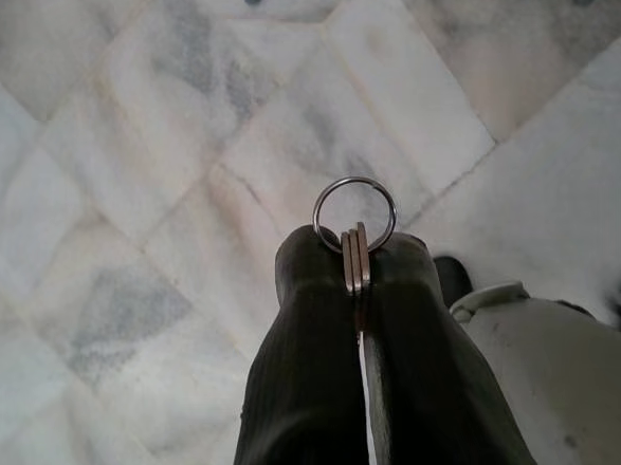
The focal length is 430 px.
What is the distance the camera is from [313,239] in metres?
0.09

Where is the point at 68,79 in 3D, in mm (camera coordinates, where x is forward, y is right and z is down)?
(754, -422, -266)

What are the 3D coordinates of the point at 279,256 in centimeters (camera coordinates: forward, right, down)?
(9.4, -0.7, 0.5)

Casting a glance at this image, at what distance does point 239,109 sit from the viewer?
0.68 meters

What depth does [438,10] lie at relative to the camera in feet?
2.02

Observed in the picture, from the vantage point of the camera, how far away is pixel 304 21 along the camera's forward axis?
0.66 metres

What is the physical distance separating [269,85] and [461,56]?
0.947 feet

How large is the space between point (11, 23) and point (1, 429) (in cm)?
75.3

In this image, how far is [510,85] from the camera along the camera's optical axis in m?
0.60

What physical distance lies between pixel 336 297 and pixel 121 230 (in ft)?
2.42

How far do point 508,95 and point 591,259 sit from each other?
0.835 ft

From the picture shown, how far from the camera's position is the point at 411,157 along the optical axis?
24.58 inches

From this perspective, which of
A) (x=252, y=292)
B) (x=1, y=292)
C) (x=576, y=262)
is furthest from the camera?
(x=1, y=292)

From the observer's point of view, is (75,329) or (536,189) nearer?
(536,189)

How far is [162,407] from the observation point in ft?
2.40

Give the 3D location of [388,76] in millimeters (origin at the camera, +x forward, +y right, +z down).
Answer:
(631, 116, -230)

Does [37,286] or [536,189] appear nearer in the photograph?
[536,189]

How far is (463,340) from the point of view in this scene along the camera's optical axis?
6.5 cm

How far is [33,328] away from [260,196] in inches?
19.67

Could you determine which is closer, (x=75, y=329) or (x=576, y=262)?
(x=576, y=262)

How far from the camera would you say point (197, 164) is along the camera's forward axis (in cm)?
70.0

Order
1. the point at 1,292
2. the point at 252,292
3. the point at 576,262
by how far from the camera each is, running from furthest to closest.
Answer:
1. the point at 1,292
2. the point at 252,292
3. the point at 576,262

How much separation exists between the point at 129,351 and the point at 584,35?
2.795ft
